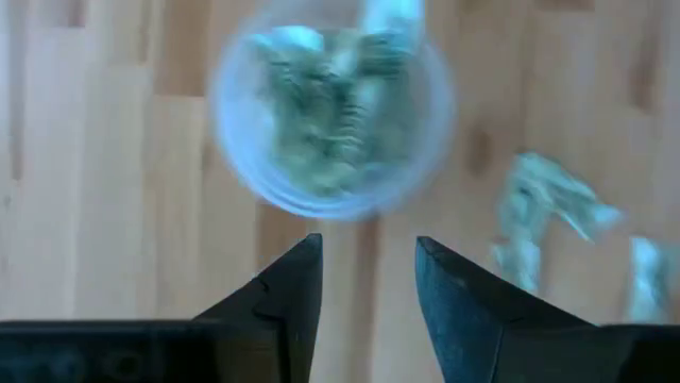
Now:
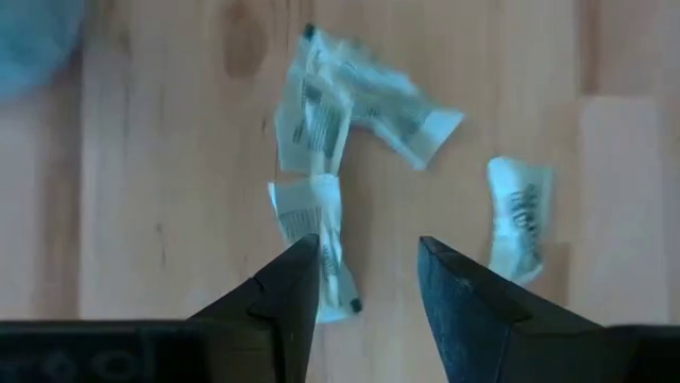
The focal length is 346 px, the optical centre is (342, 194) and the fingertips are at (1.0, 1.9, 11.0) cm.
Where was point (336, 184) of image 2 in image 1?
[537, 251]
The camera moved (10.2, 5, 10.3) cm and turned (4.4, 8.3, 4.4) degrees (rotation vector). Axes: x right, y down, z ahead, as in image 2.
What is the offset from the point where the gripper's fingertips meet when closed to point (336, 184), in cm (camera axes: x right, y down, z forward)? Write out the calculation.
In image 1: (537, 251)
Lens distortion: small
With the camera's turn undone = (537, 251) rotated by (-4.4, -8.3, -4.4) degrees = (482, 261)
Parallax in x = 482 − 336 = 146 px
Pixels from centre = 482 − 342 = 140 px
Depth = (focal length × move right − pixels from centre × move ahead) / parallax = (346 × 10.2 − 140 × 10.3) / 146 = (3529.2 − 1442) / 146 = 2087.2 / 146 = 14.3 cm
Right of the camera = (x − centre x) × depth / focal length = (336 − 342) × 14.3 / 346 = -0.2 cm
Down from the camera = (y − centre y) × depth / focal length = (184 − 194) × 14.3 / 346 = -0.4 cm
Offset = (right, down, depth) − fingertips = (-0.2, -0.4, 14.3) − (1.0, 1.9, 11.0) = (-1.2, -2.3, 3.3) cm
Between the fingers? no
